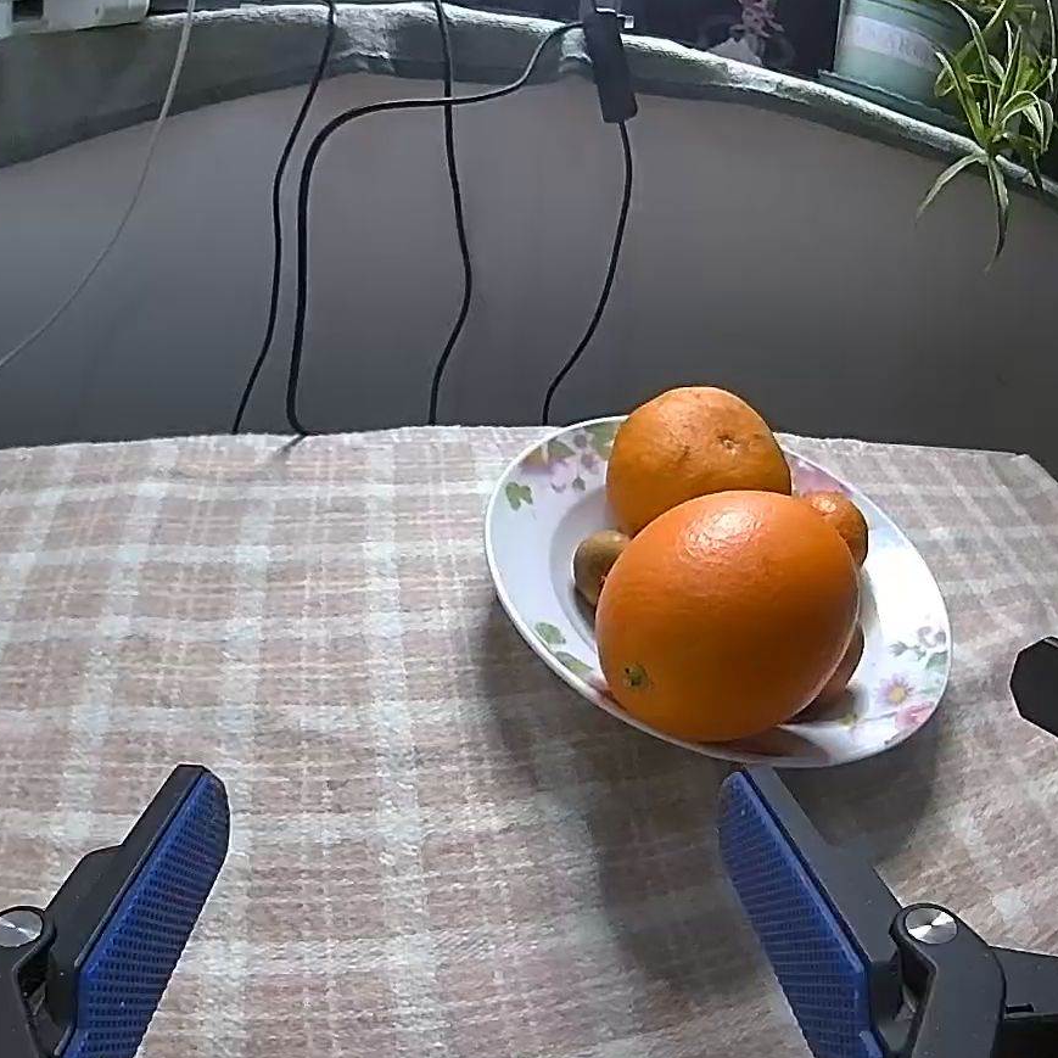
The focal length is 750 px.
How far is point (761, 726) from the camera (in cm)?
17.5
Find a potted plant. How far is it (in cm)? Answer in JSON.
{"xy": [951, 26], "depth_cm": 34.8}
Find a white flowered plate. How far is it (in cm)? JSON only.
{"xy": [546, 504], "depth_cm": 27.7}
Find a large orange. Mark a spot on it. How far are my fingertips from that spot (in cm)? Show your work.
Where the fingertips would meet: at (473, 770), depth ≈ 13.1 cm
Large orange: at (728, 614), depth ≈ 16.3 cm
Ahead = object depth − fingertip depth = 16.3 − 13.1 = 3.2 cm
Right of the fingertips ≈ 5.8 cm
Down from the fingertips ≈ -2.6 cm
Straight-line distance = √(ahead² + right² + down²) = √(3.2² + 5.8² + (-2.6)²) = 7.1 cm
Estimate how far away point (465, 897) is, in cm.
18.7
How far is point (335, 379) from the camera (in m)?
0.468
